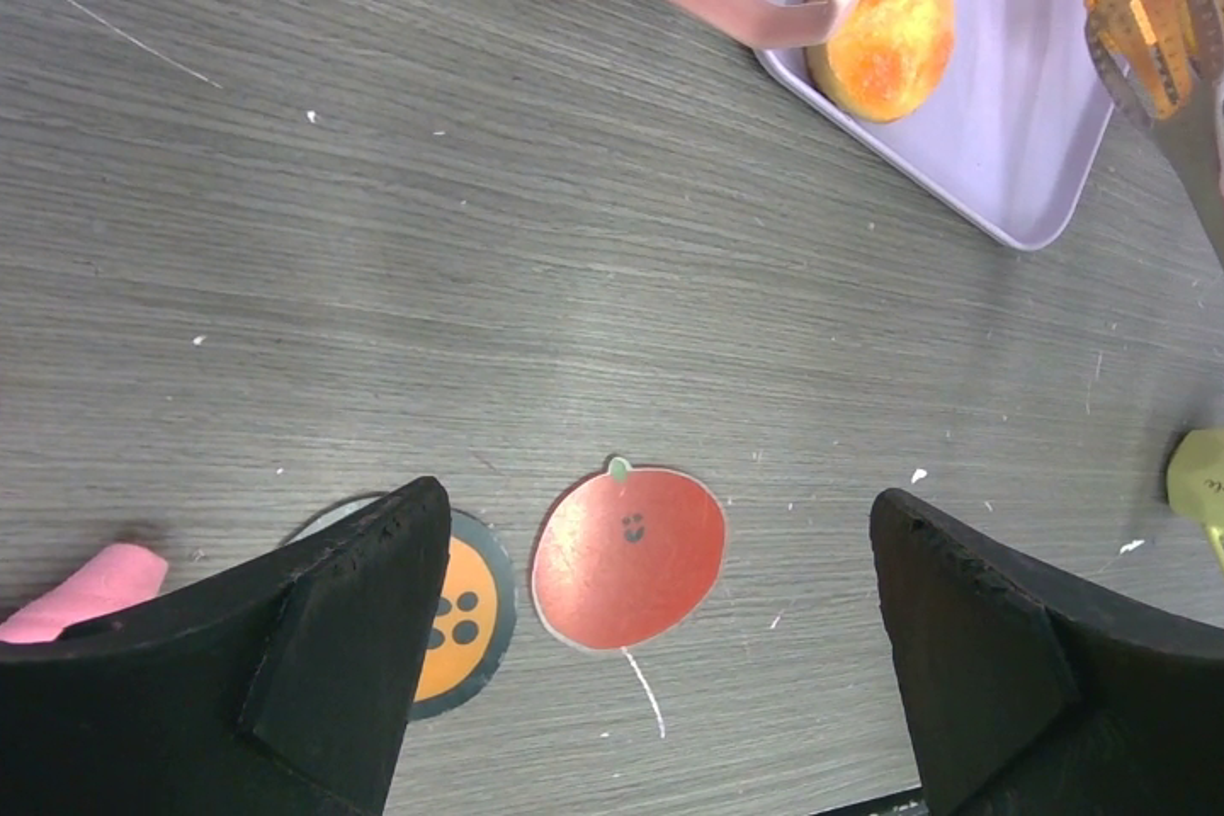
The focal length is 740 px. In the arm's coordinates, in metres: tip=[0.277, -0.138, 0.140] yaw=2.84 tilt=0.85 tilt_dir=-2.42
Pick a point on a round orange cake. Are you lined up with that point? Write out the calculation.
Round orange cake: pixel (881, 63)
Where the gripper would land, going straight down: (475, 408)
Gap right in the image: about 0.140 m
Gap up in the image: about 0.122 m
Image right, in the arm's axes = (cos(yaw), sin(yaw)) = (cos(2.84), sin(2.84)) = (-0.955, 0.297)
Image up, in the arm's axes = (-sin(yaw), cos(yaw)) = (-0.297, -0.955)
Move = gap right * image right + gap up * image up = 0.140 * (-0.955, 0.297) + 0.122 * (-0.297, -0.955) = (-0.170, -0.075) m
Goal = tip + move = (0.277, -0.138) + (-0.170, -0.075) = (0.107, -0.213) m
Distance to move = sqrt((-0.170)^2 + (-0.075)^2) = 0.186 m
Lined up (within 0.02 m)? 0.186 >= 0.02, so no
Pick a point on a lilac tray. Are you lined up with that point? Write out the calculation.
Lilac tray: pixel (995, 145)
Where the gripper would land, going straight down: (475, 408)
Gap right in the image: about 0.250 m
Gap up in the image: about 0.108 m
Image right, in the arm's axes = (cos(yaw), sin(yaw)) = (cos(2.84), sin(2.84)) = (-0.955, 0.297)
Image up, in the arm's axes = (-sin(yaw), cos(yaw)) = (-0.297, -0.955)
Move = gap right * image right + gap up * image up = 0.250 * (-0.955, 0.297) + 0.108 * (-0.297, -0.955) = (-0.271, -0.029) m
Goal = tip + move = (0.277, -0.138) + (-0.271, -0.029) = (0.006, -0.167) m
Distance to move = sqrt((-0.271)^2 + (-0.029)^2) = 0.273 m
Lined up (within 0.02 m)? 0.273 >= 0.02, so no
